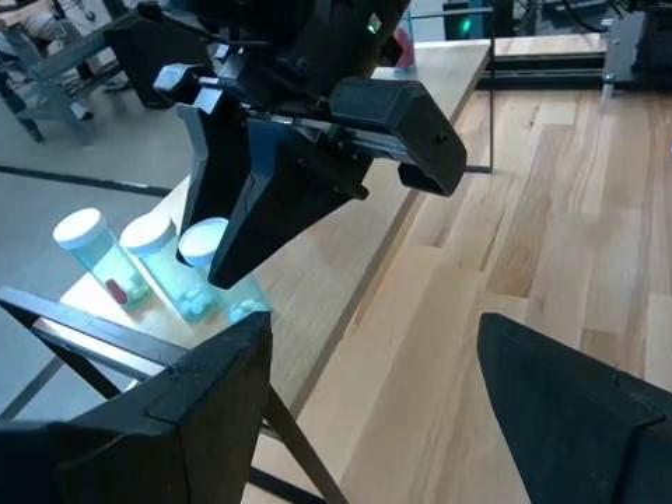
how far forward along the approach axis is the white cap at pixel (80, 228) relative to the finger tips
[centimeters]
13.7 centimeters
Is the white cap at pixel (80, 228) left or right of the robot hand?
Left
